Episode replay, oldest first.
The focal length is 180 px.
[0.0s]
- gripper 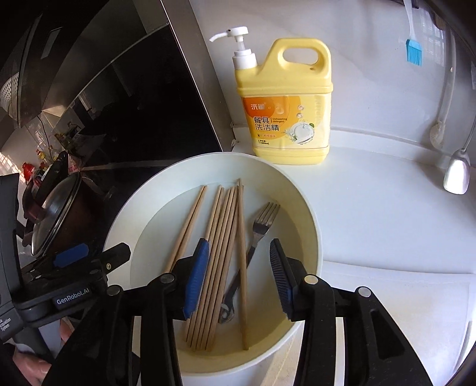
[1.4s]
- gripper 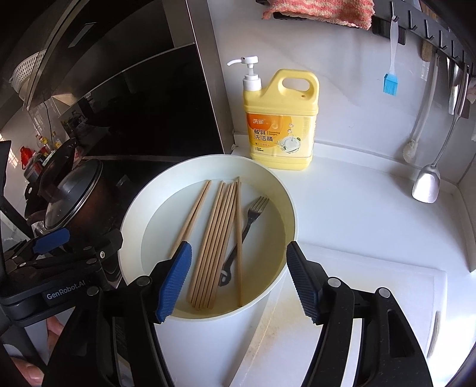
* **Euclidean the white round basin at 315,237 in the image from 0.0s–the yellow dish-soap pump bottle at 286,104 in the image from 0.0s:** 17.9 cm.
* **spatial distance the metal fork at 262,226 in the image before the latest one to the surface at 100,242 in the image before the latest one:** 27.1 cm.
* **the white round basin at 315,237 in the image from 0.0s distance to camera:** 15.9 cm.
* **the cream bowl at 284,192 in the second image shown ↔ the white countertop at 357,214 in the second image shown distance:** 16.9 cm.
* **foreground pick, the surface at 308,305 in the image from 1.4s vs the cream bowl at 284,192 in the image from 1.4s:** The surface at 308,305 in the image from 1.4s.
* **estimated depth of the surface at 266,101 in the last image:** 27.9 cm.
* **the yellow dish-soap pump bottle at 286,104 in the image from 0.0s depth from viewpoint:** 22.1 cm.
